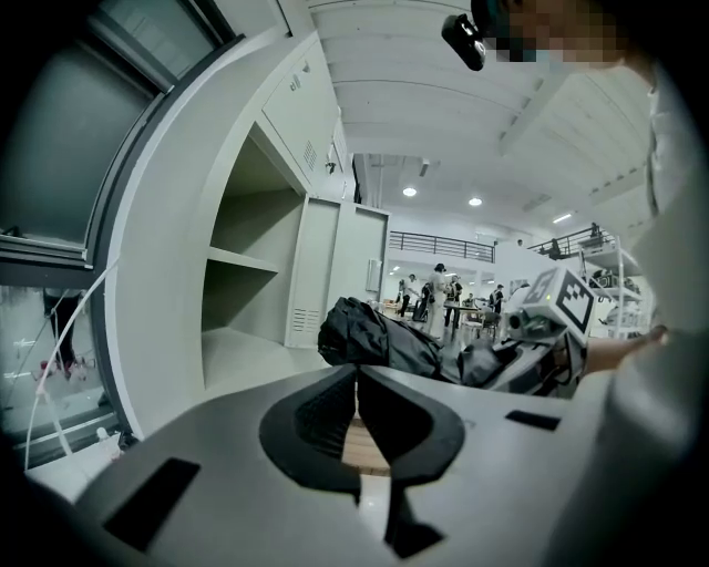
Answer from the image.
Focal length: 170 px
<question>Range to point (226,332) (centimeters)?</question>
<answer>Approximately 40.8 centimeters.</answer>
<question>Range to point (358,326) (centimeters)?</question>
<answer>Approximately 17.0 centimeters.</answer>
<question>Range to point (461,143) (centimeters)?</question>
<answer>Approximately 133.2 centimeters.</answer>
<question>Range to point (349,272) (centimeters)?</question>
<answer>Approximately 45.6 centimeters.</answer>
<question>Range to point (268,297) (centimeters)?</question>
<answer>Approximately 43.7 centimeters.</answer>
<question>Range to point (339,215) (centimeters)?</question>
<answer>Approximately 44.2 centimeters.</answer>
